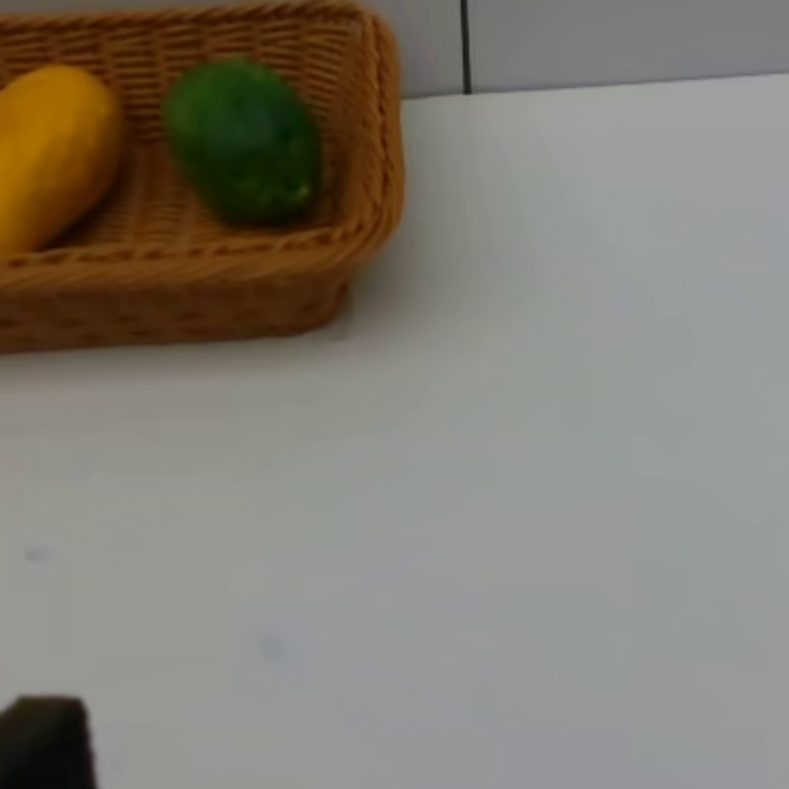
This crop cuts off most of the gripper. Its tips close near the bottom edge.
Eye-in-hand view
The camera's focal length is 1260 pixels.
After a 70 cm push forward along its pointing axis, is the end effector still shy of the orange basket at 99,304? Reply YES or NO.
NO.
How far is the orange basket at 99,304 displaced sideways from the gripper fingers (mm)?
162 mm to the left.
